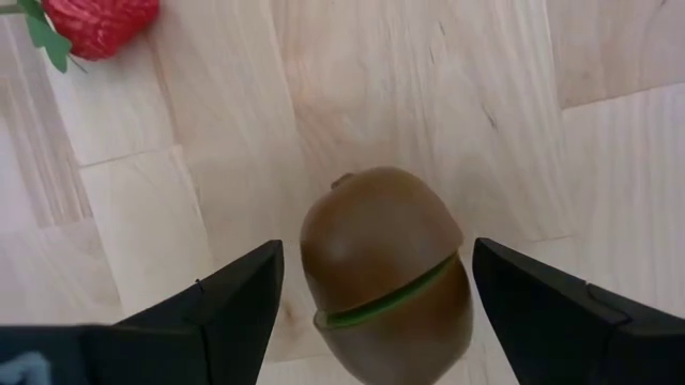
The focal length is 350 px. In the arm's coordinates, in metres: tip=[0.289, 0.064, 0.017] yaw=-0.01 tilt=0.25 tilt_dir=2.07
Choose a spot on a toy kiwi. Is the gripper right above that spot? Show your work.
Toy kiwi: at (381, 236)
Going straight down, the gripper lands at: (376, 253)
Gap right in the picture ≈ 0.002 m
Gap up in the picture ≈ 0.009 m
Picture right, in the arm's axes = (cos(yaw), sin(yaw)) = (cos(-0.01), sin(-0.01)) = (1.000, -0.010)
Picture up, in the arm's axes = (-sin(yaw), cos(yaw)) = (0.010, 1.000)
Move = gap right · picture right + gap up · picture up = 0.002 · (1.000, -0.010) + 0.009 · (0.010, 1.000) = (0.002, 0.009) m
Target = tip + move = (0.289, 0.064) + (0.002, 0.009) = (0.291, 0.073) m
Distance to move = √(0.002² + 0.009²) = 0.009 m
Lined up (within 0.02 m)? 0.009 < 0.02, so yes
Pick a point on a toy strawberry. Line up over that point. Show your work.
Toy strawberry: at (99, 25)
Going straight down, the gripper lands at: (376, 253)
Gap right in the picture ≈ -0.089 m
Gap up in the picture ≈ 0.071 m
Picture right, in the arm's axes = (cos(yaw), sin(yaw)) = (cos(-0.01), sin(-0.01)) = (1.000, -0.010)
Picture up, in the arm's axes = (-sin(yaw), cos(yaw)) = (0.010, 1.000)
Move = gap right · picture right + gap up · picture up = -0.089 · (1.000, -0.010) + 0.071 · (0.010, 1.000) = (-0.088, 0.072) m
Target = tip + move = (0.289, 0.064) + (-0.088, 0.072) = (0.201, 0.136) m
Distance to move = √((-0.088)² + 0.072²) = 0.114 m
Lined up to begin with (within 0.02 m)? 0.114 ≥ 0.02, so no
